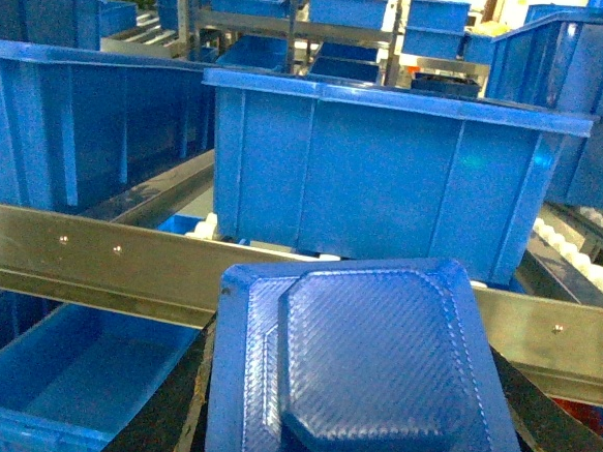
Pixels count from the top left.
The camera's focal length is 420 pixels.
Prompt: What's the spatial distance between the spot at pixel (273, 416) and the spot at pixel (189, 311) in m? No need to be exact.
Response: 0.37 m

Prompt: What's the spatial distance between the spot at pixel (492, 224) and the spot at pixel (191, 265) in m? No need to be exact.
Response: 0.29 m

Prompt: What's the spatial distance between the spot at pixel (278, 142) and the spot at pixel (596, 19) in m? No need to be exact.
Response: 0.63 m

